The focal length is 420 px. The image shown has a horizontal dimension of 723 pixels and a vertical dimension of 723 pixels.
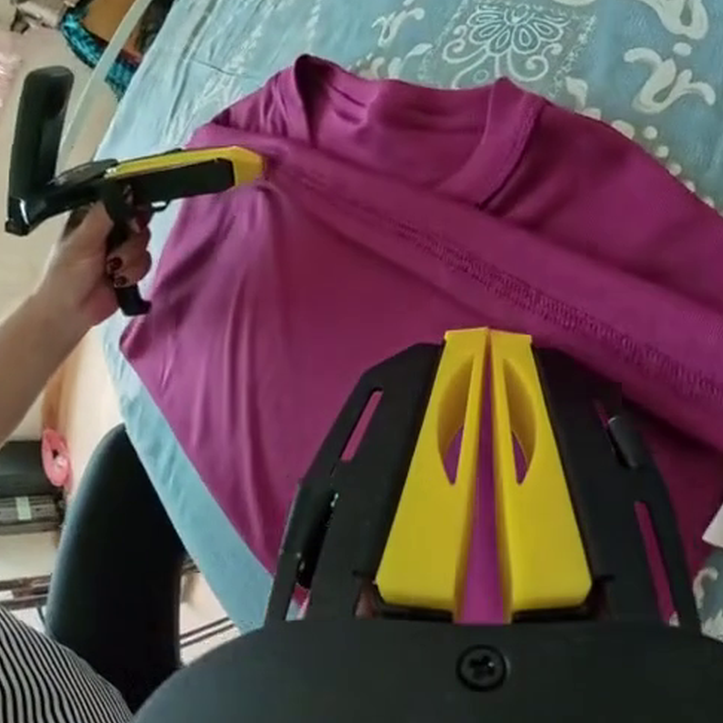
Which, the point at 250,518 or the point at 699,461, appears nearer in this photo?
the point at 699,461

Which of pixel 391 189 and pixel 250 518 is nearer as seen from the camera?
pixel 391 189

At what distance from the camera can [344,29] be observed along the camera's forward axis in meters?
0.413

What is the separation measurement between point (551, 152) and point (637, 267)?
9.2cm

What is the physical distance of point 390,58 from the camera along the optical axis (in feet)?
1.167

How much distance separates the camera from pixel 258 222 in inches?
17.39

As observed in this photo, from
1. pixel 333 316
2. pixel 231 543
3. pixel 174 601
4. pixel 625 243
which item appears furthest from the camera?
pixel 174 601

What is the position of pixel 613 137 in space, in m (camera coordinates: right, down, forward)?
(0.145, -0.139, 0.198)

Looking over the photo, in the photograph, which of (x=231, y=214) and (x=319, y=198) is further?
(x=231, y=214)

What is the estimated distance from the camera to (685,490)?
17.0 centimetres

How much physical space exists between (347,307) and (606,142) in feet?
0.750

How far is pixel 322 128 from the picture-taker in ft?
1.267

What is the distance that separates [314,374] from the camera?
36.1 centimetres

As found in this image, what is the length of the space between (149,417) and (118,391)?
145 millimetres

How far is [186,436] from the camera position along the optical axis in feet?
1.622

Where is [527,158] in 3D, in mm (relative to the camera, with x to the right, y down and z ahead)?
(99, -131, 230)

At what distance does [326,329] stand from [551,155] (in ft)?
0.726

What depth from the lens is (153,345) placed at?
56.8cm

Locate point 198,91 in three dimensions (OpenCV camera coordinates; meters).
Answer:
(-0.329, -0.475, 0.663)

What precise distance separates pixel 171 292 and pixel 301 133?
274mm

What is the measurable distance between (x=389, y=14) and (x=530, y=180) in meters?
0.308

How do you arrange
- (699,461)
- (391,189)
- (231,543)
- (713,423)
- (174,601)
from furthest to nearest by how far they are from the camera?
(174,601)
(231,543)
(391,189)
(699,461)
(713,423)

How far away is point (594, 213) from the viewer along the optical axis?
0.699 feet
